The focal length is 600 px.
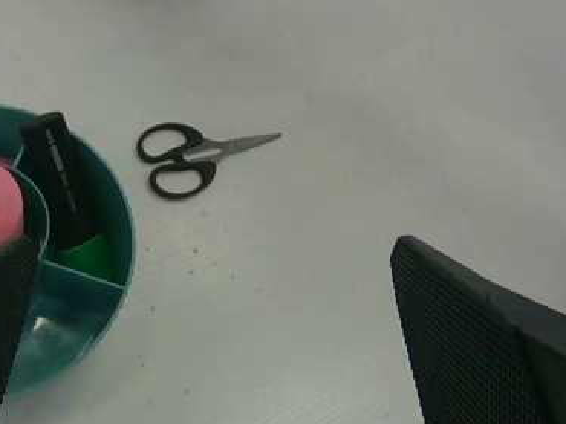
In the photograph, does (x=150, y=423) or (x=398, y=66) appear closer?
(x=150, y=423)

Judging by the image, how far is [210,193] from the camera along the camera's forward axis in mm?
434

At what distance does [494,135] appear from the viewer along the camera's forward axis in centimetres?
56.6

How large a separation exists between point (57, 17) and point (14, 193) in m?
0.256

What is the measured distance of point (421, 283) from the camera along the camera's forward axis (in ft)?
0.432

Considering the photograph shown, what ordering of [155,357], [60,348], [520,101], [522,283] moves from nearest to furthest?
[60,348]
[155,357]
[522,283]
[520,101]

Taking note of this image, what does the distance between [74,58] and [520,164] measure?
1.330 ft

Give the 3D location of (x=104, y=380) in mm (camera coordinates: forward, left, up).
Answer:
(363, 109, -103)

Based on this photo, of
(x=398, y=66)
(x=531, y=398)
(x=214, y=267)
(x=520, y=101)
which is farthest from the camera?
(x=520, y=101)

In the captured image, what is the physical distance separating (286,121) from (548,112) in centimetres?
29.1

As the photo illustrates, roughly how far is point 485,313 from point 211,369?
0.309 m

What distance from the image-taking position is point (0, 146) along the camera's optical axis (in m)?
0.322

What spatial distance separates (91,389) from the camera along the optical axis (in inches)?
14.09

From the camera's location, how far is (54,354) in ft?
1.128

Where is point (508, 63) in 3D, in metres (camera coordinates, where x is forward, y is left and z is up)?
(0.612, -0.228, 0.151)

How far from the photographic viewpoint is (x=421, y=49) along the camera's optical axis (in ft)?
1.876

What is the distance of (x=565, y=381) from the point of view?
8.3 cm

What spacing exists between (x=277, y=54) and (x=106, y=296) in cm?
28.1

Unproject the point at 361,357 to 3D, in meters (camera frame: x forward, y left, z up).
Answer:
(0.435, -0.055, -0.102)

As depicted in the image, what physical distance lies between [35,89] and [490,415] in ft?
1.279

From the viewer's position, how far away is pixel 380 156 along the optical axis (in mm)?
506

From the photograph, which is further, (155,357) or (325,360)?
(325,360)

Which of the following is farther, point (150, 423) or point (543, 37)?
point (543, 37)
